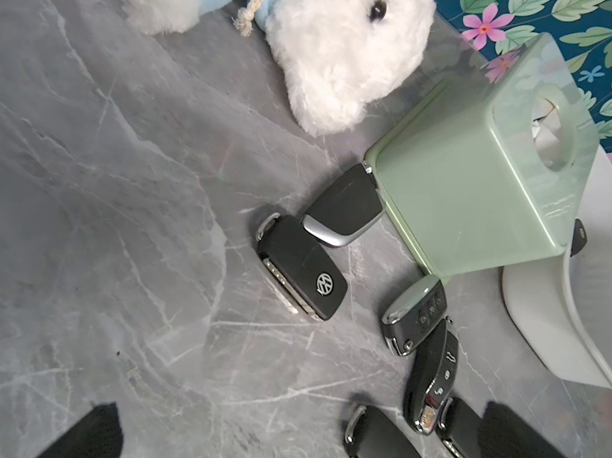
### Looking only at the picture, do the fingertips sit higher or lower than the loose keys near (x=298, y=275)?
lower

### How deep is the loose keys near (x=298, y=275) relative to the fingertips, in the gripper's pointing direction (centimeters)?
12.0 cm

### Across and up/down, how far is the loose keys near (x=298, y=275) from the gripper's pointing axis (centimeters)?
0.5 cm to the left / 4.4 cm down

